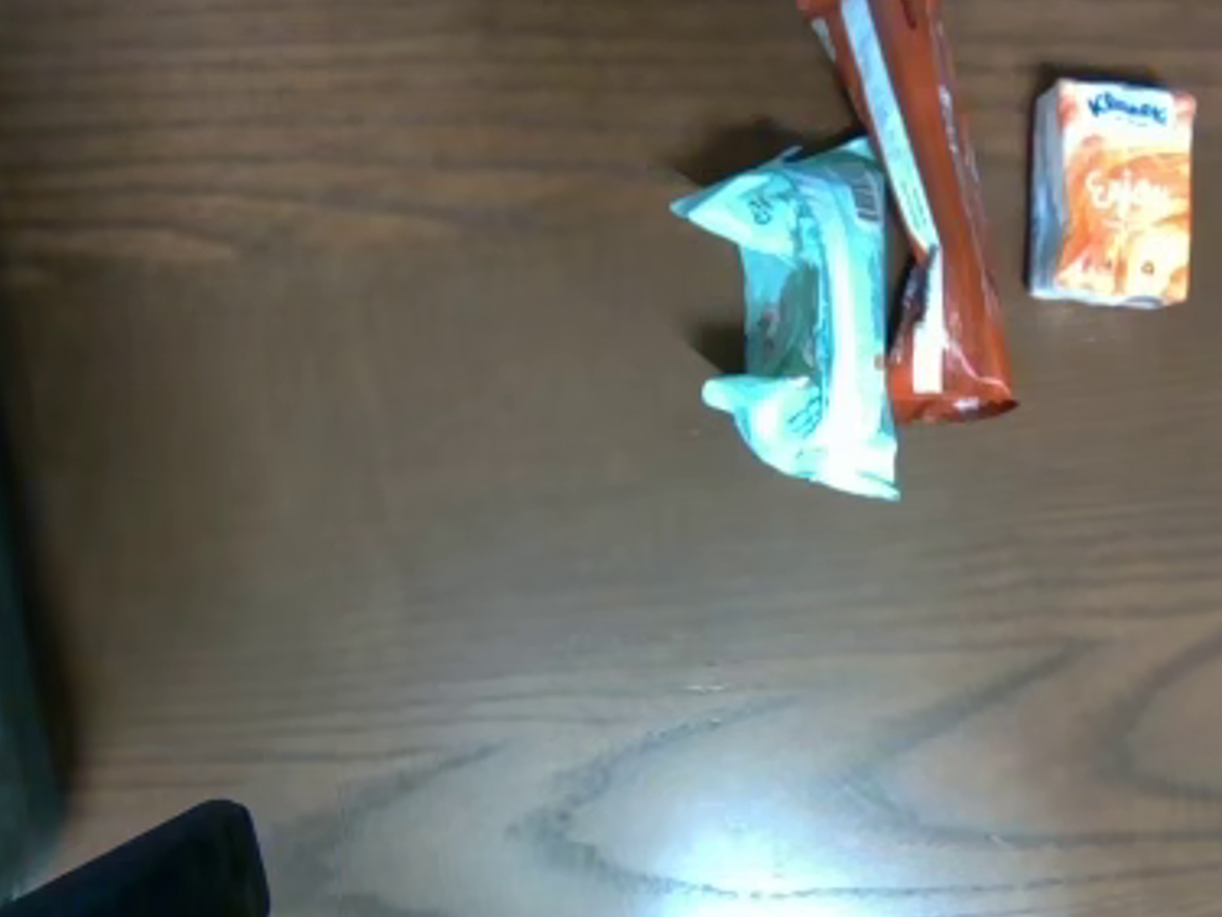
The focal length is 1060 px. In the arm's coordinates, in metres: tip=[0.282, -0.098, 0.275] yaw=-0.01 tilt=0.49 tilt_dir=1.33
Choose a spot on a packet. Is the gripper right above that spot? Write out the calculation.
Packet: pixel (797, 216)
Spot straight below the gripper: (660, 607)
Offset right in the image ≈ 0.041 m
Offset up in the image ≈ 0.128 m
Image right, in the arm's axes = (cos(yaw), sin(yaw)) = (cos(-0.01), sin(-0.01)) = (1.000, -0.010)
Image up, in the arm's axes = (-sin(yaw), cos(yaw)) = (0.010, 1.000)
Move = offset right * image right + offset up * image up = 0.041 * (1.000, -0.010) + 0.128 * (0.010, 1.000) = (0.042, 0.128) m
Target = tip + move = (0.282, -0.098) + (0.042, 0.128) = (0.324, 0.030) m
Length of the move = sqrt(0.042^2 + 0.128^2) = 0.135 m
Lined up (within 0.02 m)? 0.135 >= 0.02, so no
